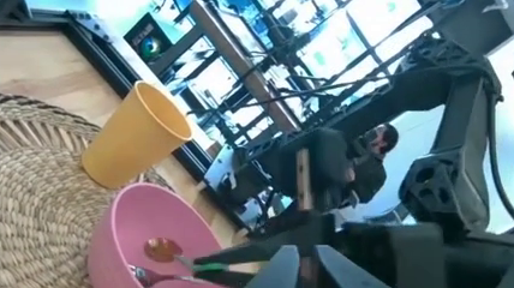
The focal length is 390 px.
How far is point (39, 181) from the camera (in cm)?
36.7
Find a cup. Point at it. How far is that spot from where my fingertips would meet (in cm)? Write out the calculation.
Where the fingertips would meet: pixel (308, 266), depth ≈ 11.0 cm
Cup: pixel (145, 130), depth ≈ 40.0 cm
Forward = object depth - fingertip depth = 40.0 - 11.0 = 29.0 cm
Right of the fingertips ≈ -14.1 cm
Down from the fingertips ≈ -8.9 cm
Total distance = sqrt(forward^2 + right^2 + down^2) = sqrt(29.0^2 + (-14.1)^2 + (-8.9)^2) = 33.5 cm
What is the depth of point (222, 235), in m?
0.617
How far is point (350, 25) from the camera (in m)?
3.902
